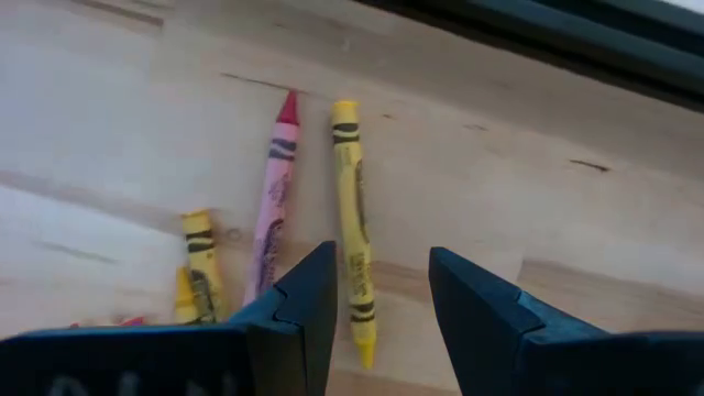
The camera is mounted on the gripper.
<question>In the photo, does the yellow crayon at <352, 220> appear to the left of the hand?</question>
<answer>yes</answer>
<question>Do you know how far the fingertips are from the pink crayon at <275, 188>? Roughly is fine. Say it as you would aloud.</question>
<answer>two inches</answer>
